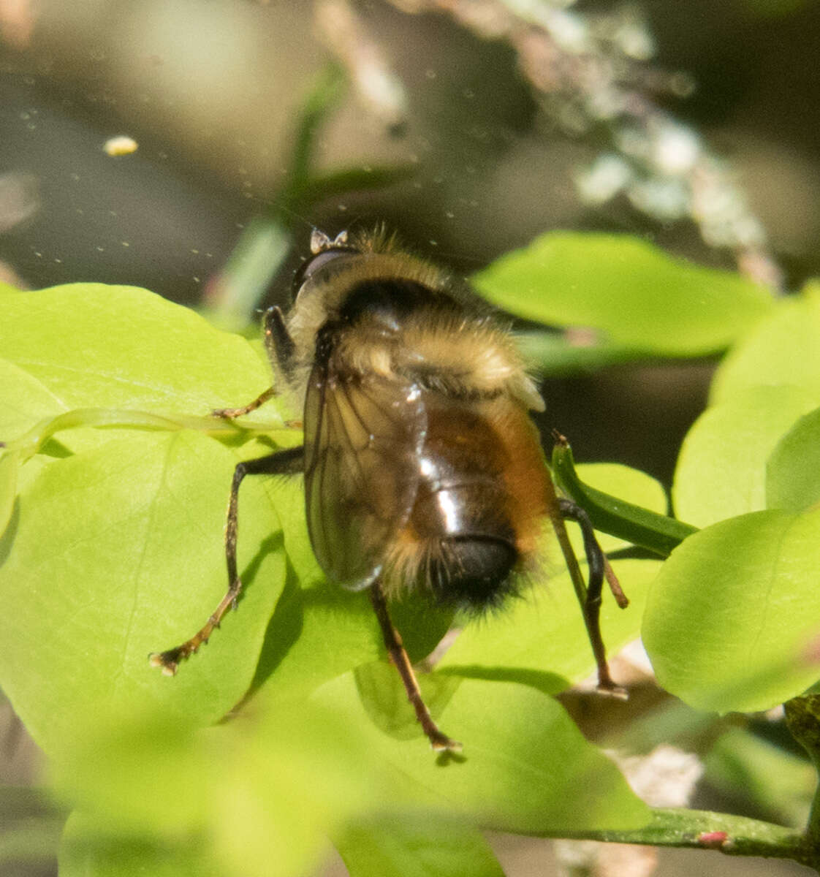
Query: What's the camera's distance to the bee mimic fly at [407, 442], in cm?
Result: 5.0 cm
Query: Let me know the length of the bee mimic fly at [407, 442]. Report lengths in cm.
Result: 1.9 cm
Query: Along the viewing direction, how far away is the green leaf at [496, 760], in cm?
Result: 4.5 cm
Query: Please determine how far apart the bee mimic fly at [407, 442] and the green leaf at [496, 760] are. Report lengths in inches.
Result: 0.5 in
